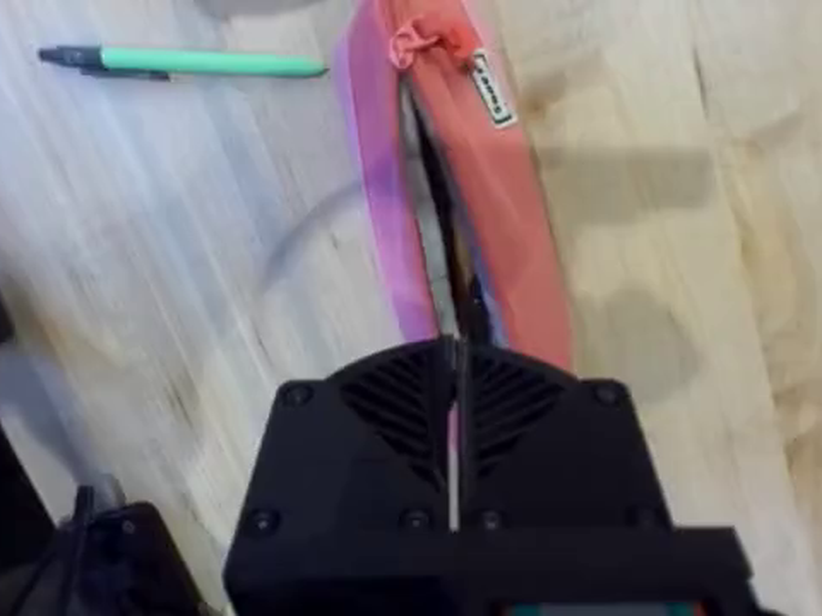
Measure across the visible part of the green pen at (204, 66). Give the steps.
Real span ≈ 14.9 cm
Endpoints: (39, 58), (323, 72)
Span in the image = sqrt((323 - 39)^2 + (72 - 58)^2) = 284 px
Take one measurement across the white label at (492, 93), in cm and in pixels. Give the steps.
Real span ≈ 3.2 cm
Endpoints: (473, 54), (508, 126)
Span in the image = sqrt((508 - 473)^2 + (126 - 54)^2) = 80 px
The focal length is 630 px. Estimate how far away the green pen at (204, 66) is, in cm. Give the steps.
Depth = focal length * real span / span in the image = 630 * 14.9 / 284 = 33.1 cm
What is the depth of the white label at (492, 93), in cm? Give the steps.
Depth = focal length * real span / span in the image = 630 * 3.2 / 80 = 25.2 cm
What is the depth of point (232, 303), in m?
0.362
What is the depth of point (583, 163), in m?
0.336
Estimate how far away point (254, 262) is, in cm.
35.6
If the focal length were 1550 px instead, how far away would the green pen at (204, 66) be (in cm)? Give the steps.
Depth = focal length * real span / span in the image = 1550 * 14.9 / 284 = 81.3 cm
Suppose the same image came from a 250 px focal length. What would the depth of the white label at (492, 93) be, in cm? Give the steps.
Depth = focal length * real span / span in the image = 250 * 3.2 / 80 = 10.0 cm
